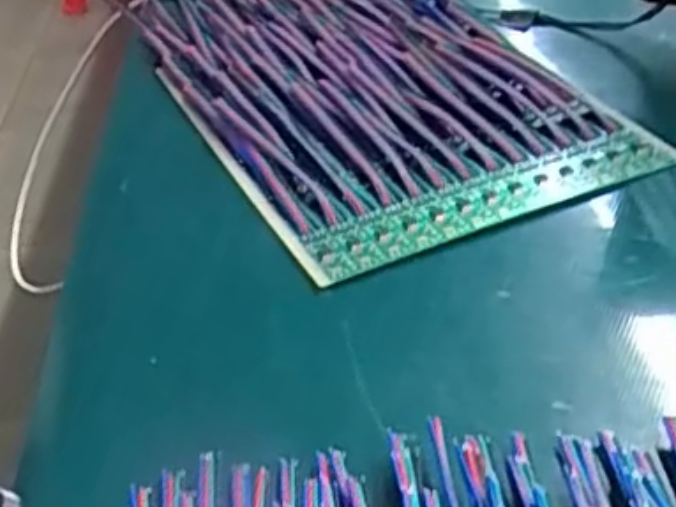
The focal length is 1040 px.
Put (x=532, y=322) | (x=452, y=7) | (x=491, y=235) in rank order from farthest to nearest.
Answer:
1. (x=452, y=7)
2. (x=491, y=235)
3. (x=532, y=322)

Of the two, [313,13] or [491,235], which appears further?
[313,13]

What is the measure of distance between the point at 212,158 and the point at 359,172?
71 millimetres

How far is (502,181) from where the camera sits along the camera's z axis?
410 mm

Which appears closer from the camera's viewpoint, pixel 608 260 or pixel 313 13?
pixel 608 260

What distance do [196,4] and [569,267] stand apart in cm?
27.5

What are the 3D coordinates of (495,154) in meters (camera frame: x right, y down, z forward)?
(0.065, -0.041, 0.432)

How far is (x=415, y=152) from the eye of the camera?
43.5 centimetres

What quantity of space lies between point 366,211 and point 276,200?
3.8 cm

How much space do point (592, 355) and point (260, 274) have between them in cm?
13.1

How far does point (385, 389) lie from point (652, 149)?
163 millimetres

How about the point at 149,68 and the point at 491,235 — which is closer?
the point at 491,235

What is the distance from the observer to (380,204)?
40.6cm

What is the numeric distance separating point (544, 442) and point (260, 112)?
8.34 inches

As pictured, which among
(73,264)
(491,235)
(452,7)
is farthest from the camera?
(452,7)

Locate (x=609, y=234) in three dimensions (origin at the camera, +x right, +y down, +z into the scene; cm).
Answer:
(10.0, -0.7, 38.3)

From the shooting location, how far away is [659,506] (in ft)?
0.90

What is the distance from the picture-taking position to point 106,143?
509 mm

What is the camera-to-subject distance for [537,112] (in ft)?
1.47

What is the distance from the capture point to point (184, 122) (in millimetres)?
480

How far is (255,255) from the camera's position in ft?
1.33

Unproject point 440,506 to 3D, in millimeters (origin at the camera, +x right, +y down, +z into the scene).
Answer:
(27, 68, 279)

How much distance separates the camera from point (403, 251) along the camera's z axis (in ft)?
1.26
